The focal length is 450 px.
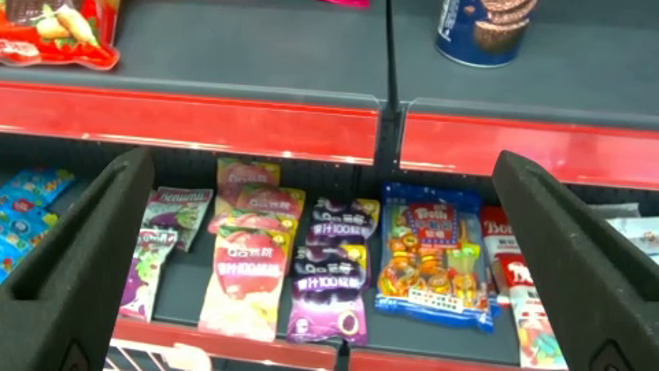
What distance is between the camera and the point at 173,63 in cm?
35.3

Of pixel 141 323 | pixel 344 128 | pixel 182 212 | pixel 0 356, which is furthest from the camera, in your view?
pixel 182 212

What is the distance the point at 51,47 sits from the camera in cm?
34.3

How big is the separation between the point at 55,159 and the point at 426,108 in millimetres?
791

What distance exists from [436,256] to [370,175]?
0.174 meters

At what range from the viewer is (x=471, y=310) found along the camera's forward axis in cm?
65.0

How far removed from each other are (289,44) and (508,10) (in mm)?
171

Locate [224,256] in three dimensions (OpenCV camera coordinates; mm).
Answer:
(-159, 107, 669)

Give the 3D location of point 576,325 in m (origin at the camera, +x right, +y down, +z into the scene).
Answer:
(0.050, 0.029, 0.097)

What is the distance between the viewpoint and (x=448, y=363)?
0.635 metres

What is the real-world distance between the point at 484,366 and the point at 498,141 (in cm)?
42.3

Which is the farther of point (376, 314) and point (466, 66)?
point (376, 314)

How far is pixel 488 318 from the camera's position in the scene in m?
0.649

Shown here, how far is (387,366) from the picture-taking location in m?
0.641

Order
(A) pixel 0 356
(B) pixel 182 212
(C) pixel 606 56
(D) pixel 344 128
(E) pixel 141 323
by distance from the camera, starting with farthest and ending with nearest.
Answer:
(B) pixel 182 212
(E) pixel 141 323
(C) pixel 606 56
(D) pixel 344 128
(A) pixel 0 356

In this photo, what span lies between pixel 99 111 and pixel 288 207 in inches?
16.66

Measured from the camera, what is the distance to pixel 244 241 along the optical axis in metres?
0.681

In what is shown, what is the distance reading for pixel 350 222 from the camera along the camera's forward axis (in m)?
0.733

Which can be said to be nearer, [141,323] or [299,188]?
[141,323]

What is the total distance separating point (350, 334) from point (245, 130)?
39.5cm

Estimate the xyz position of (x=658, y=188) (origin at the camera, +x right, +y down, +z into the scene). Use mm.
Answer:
(234, 2, 343)

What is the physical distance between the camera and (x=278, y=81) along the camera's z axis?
0.339 meters
